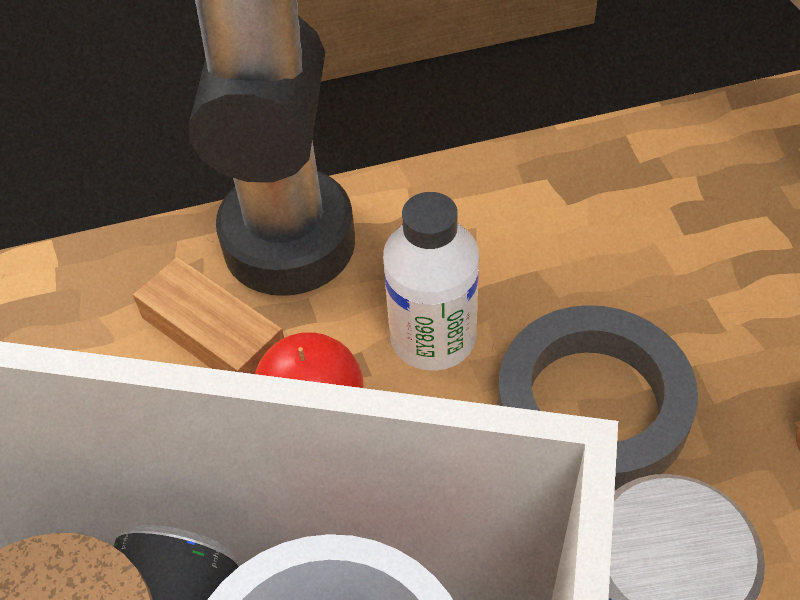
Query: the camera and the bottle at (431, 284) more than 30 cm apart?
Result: Yep.
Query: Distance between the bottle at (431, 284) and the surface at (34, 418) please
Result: About 23.1 cm.
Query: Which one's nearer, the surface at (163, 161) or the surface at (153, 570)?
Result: The surface at (153, 570).
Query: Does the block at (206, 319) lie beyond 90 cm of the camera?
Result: Nope.
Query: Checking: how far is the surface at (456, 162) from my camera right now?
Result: About 73.1 cm.
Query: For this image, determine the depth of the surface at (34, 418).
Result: About 40.6 cm.
